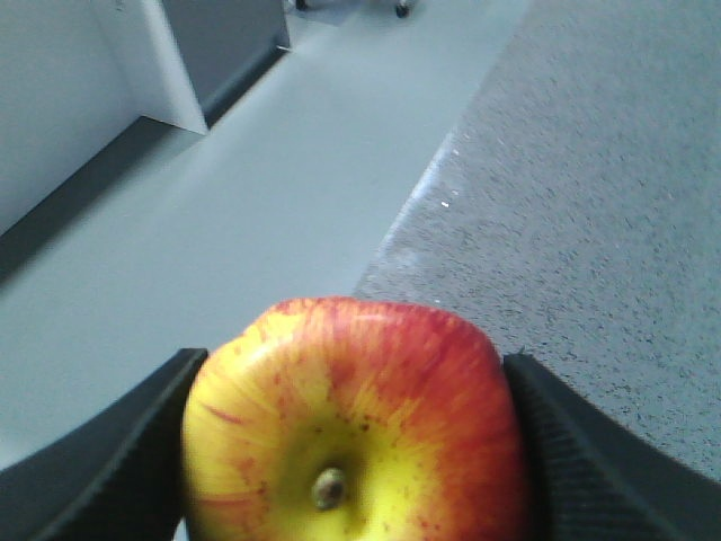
Q1. between the spot at (454,309) and the spot at (141,346) which is further from camera
Answer in a sentence.
A1. That's the spot at (141,346).

Q2. Along the viewing direction, how far away is the spot at (154,294)? Round it. Tell me briefly.
A2. 1.6m.

Q3. Ranking the spot at (532,382) and the spot at (368,51) by distance from the camera, which comes out farther? Answer in a sentence.
A3. The spot at (368,51) is further.

Q4. What's the depth of the spot at (327,79) in this frame? Round it. Tell me briefly.
A4. Looks like 2.2m.

